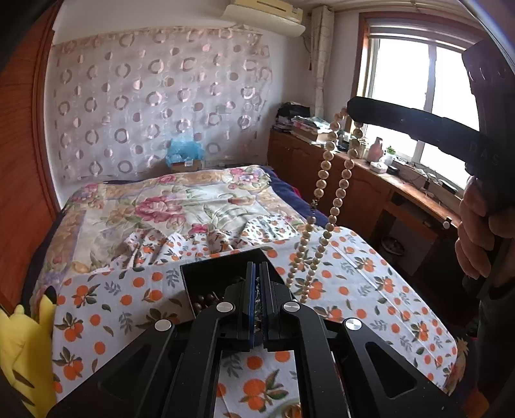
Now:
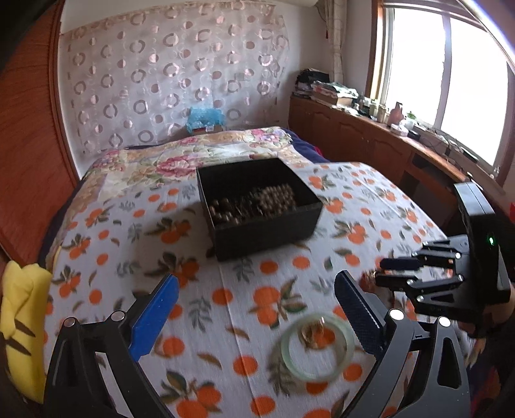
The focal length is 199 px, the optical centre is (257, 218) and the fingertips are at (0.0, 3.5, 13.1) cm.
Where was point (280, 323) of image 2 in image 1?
[267, 408]
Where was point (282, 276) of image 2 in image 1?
[266, 369]
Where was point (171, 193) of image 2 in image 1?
[155, 278]
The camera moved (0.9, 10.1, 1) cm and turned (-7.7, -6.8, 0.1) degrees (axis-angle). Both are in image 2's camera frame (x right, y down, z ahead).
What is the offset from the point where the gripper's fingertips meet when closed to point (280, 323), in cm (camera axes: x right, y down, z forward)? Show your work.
Match in image 1: (267, 408)
Lens distortion: too large to triangulate
Depth by eye: about 16.9 cm
Right of the camera: about 2.3 cm
Down from the camera: about 10.0 cm
Offset = (right, down, depth) - fingertips = (2.3, 10.0, 16.9) - (0.0, 3.5, 13.1) = (2.3, 6.5, 3.8) cm
Would the fingertips close on that exact spot? no
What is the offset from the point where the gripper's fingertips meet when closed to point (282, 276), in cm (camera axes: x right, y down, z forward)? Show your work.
Match in image 1: (266, 369)
Lens distortion: too large to triangulate
Depth by eye: about 21.0 cm
Right of the camera: about 2.8 cm
Down from the camera: about 6.3 cm
Offset = (right, down, depth) - fingertips = (2.8, 6.3, 21.0) - (0.0, 3.5, 13.1) = (2.8, 2.8, 7.9) cm
Would the fingertips close on that exact spot? no
